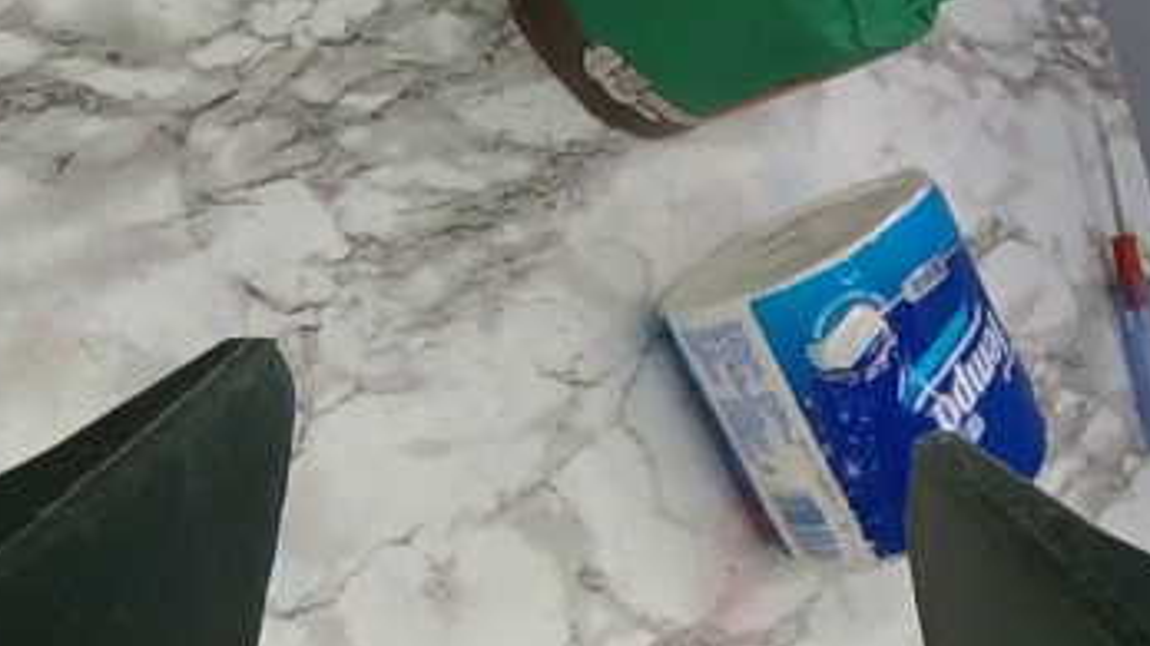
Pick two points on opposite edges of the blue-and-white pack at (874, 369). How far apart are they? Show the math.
True size ≈ 10.8 cm
Edges: (722, 445), (995, 309)
Size in pixels = √((995 - 722)² + (445 - 309)²) = 305 px
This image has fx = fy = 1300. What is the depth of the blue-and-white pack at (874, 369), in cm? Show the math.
Distance from the camera = focal length · true size / size in pixels = 1300 · 10.8 / 305 = 46.0 cm
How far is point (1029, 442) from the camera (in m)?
0.46
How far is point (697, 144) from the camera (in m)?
0.53
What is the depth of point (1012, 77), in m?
0.70
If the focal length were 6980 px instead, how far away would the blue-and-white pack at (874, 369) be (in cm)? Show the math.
Distance from the camera = focal length · true size / size in pixels = 6980 · 10.8 / 305 = 247.2 cm
